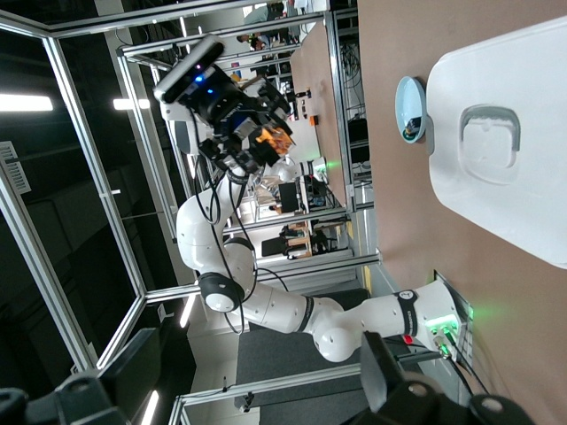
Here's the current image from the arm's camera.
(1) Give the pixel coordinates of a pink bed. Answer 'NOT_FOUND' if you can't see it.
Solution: NOT_FOUND
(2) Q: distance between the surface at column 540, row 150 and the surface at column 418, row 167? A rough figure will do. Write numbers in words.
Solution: Seventy centimetres.
